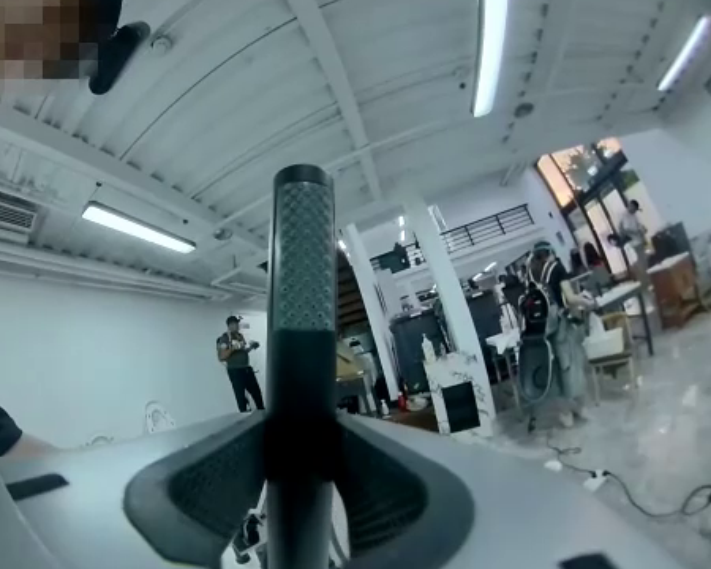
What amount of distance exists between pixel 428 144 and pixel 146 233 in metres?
2.882

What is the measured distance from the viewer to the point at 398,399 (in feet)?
8.128

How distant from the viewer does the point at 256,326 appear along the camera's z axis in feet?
14.827

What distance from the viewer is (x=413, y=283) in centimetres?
828.1

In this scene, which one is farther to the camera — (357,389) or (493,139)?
(493,139)

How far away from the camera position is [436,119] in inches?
80.80

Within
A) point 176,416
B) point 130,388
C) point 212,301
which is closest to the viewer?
point 130,388

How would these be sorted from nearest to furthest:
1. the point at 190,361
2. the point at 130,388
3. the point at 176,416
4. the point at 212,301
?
the point at 130,388 < the point at 176,416 < the point at 190,361 < the point at 212,301

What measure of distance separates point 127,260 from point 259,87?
2.662 meters

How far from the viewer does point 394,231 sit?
8381mm

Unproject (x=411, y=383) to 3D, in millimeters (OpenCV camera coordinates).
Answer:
(661, 1095, 2598)

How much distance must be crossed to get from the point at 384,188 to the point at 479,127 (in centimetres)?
126.5

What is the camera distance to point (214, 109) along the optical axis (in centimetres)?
122.4

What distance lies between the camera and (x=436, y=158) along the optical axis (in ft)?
8.630

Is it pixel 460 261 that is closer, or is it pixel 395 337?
pixel 395 337

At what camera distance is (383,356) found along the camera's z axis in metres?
2.757

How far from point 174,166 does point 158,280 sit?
1653 mm

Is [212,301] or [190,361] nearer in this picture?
[190,361]

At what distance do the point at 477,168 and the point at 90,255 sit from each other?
187.94 inches

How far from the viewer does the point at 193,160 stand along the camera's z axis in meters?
1.508

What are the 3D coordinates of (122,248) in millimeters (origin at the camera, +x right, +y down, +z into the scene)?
(-2677, -479, 1951)

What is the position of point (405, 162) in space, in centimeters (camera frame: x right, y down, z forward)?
(58.4, -134.2, 254.5)

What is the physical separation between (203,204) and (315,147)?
123.3 cm
